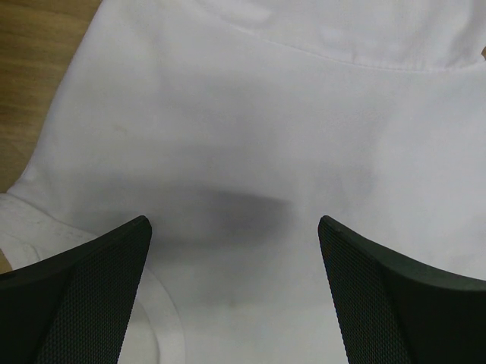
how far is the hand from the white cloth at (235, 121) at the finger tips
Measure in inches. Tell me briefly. 2.1 inches, roughly.
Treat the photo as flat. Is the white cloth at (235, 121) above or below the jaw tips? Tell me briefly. The white cloth at (235, 121) appears above the jaw tips in the photo.
